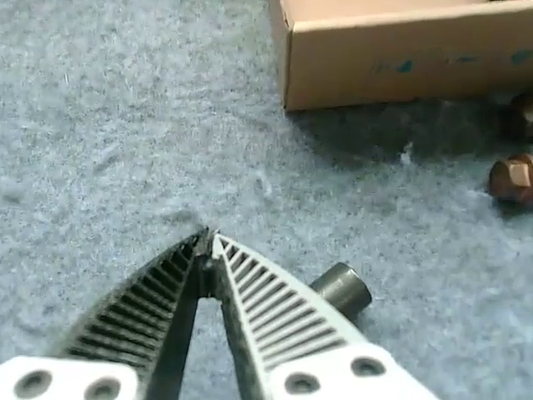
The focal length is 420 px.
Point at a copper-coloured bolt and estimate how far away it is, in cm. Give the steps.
Pixel: (511, 175)
Endpoints: (510, 156), (510, 201)
Apparent span = 201 - 156 = 45 px
Physical span: about 1.7 cm
Depth = focal length * physical span / apparent span = 420 * 1.7 / 45 = 15.9 cm
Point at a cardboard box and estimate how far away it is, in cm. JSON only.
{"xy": [376, 25], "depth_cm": 13.9}
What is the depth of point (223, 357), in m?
0.154
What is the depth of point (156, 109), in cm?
19.7
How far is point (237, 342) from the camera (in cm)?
9.3
